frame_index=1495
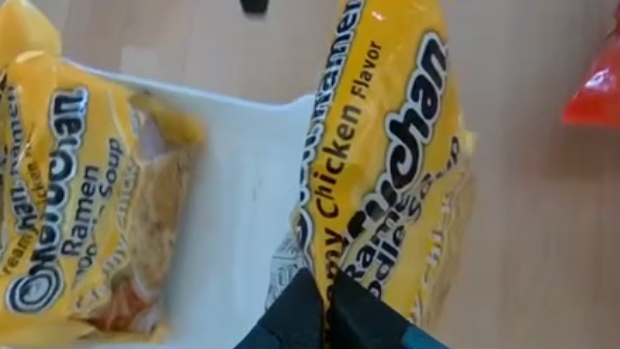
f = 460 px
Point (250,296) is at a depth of 24.7 cm.
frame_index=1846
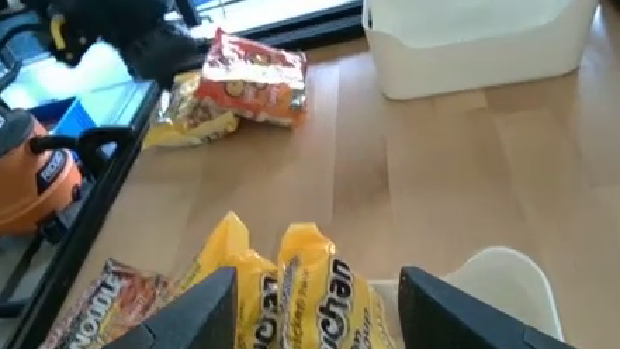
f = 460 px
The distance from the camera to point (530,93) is 43.0 cm.
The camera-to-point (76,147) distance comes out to 52.2 cm.
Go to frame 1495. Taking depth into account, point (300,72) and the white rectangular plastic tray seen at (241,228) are 9.9 cm apart.
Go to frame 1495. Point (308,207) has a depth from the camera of 9.9 cm.
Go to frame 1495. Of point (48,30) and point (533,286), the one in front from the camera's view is point (48,30).
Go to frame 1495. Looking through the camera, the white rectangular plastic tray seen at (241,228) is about 25.7 cm away.
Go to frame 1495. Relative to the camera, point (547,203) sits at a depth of 24.1 cm.
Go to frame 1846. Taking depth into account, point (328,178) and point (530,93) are 19.7 cm apart.
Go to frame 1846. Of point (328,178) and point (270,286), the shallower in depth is point (270,286).
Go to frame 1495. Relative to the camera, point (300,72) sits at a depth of 27.5 cm.
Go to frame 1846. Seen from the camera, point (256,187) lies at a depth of 43.1 cm.
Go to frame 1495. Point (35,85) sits 17.7 cm from the camera.
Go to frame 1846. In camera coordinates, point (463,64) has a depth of 43.2 cm.
